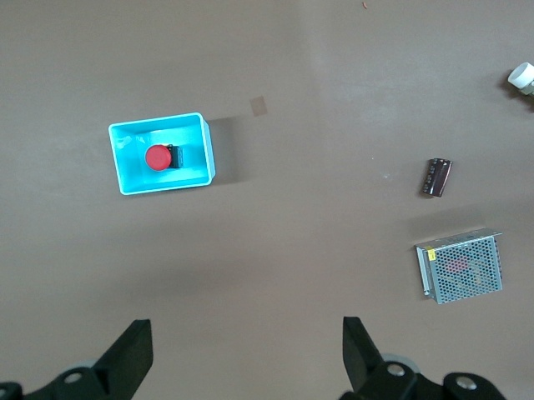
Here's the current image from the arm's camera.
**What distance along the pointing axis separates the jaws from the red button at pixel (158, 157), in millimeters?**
325 mm

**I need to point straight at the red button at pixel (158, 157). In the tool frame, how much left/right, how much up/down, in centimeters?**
left 15.5 cm; up 10.2 cm

